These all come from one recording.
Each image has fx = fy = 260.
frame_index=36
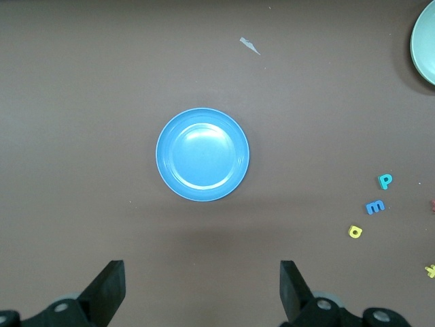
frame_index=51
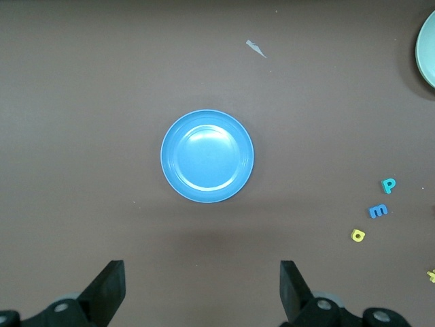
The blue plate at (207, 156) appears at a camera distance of 576 millimetres.
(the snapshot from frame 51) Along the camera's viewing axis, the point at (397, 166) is 572 millimetres out.
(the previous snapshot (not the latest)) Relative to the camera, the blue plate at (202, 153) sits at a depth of 574 millimetres.
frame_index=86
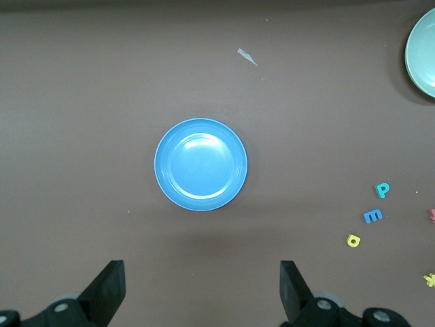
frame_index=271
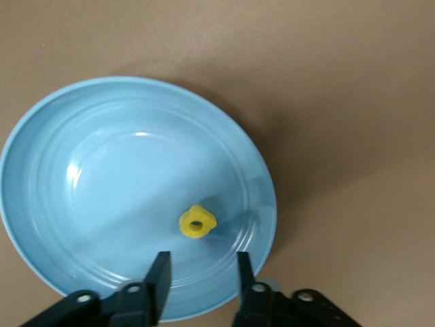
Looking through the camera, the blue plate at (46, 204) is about 199 millimetres away.
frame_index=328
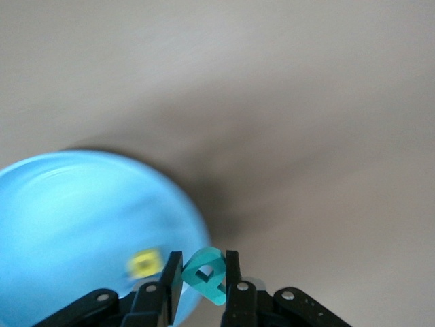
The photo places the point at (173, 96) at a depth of 211 millimetres.
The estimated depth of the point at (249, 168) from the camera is 235 millimetres.
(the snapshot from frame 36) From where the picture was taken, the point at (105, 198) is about 594 millimetres away.
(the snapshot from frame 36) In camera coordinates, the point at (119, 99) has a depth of 576 millimetres.
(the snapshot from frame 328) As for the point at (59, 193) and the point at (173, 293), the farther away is the point at (59, 193).
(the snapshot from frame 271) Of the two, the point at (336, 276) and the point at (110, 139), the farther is the point at (336, 276).
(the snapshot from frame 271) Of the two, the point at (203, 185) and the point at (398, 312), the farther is the point at (398, 312).
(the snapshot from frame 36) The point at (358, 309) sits 599 millimetres from the camera.
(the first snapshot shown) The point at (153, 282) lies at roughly 607 millimetres from the camera.
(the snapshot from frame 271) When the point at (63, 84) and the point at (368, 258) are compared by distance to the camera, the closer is the point at (63, 84).
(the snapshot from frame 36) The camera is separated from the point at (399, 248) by 585 millimetres.
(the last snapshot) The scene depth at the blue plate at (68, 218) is 225 millimetres.
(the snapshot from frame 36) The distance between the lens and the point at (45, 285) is 616 millimetres.
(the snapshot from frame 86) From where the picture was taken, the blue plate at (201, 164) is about 577 millimetres away.
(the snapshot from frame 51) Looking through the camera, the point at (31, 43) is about 574 millimetres away.
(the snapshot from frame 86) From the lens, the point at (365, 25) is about 556 millimetres away.
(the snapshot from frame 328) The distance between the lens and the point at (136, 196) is 224 millimetres.
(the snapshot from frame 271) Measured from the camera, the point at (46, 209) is 200 millimetres away.
